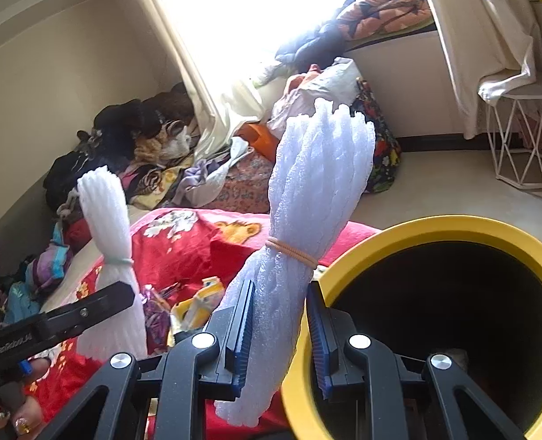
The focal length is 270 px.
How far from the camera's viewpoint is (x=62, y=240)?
1.29 m

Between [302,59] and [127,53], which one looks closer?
[302,59]

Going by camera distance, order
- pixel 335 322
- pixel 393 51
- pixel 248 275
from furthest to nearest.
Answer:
pixel 393 51 → pixel 248 275 → pixel 335 322

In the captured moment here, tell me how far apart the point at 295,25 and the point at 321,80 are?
0.76 meters

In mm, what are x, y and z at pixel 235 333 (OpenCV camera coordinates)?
(-12, 38, 85)

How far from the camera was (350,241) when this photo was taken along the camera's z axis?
0.37 metres

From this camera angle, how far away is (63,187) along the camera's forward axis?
148.8 cm

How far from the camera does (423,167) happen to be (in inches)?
47.60

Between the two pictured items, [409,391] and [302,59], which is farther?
[302,59]

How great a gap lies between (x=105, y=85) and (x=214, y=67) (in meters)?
1.32

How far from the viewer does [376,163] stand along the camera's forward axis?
1164 mm

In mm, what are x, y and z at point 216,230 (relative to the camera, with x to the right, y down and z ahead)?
(-100, 20, 491)

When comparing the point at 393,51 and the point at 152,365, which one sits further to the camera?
the point at 393,51

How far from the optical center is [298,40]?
133.3cm

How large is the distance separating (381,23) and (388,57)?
186mm

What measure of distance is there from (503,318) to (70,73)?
310.5 centimetres

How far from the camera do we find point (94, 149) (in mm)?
1586

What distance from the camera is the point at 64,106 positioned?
1813 millimetres

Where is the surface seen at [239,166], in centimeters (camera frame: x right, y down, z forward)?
(-18.2, -30.3, 152.4)

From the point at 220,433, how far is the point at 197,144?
1.82 m

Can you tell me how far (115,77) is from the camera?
2.10 metres

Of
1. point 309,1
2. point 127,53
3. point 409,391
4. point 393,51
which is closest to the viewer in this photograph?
point 409,391
